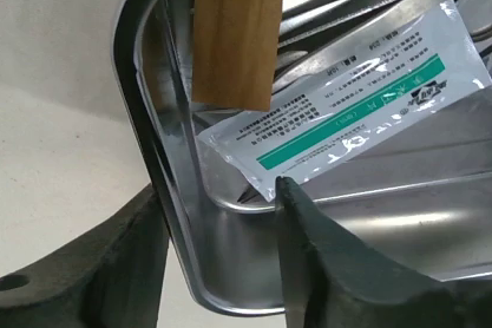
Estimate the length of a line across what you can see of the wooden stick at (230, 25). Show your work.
True span ≈ 2.2 cm
Edge pixels: (191, 20), (279, 32)
Span in pixels = √((279 − 191)² + (32 − 20)²) = 89 px
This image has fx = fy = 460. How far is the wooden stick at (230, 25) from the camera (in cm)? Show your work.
Distance = focal length × true span ÷ span in pixels = 460 × 2.2 ÷ 89 = 11.4 cm
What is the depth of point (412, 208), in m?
0.187
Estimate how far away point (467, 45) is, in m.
0.140
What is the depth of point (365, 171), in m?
0.181
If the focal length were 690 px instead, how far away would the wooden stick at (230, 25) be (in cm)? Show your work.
Distance = focal length × true span ÷ span in pixels = 690 × 2.2 ÷ 89 = 17.1 cm
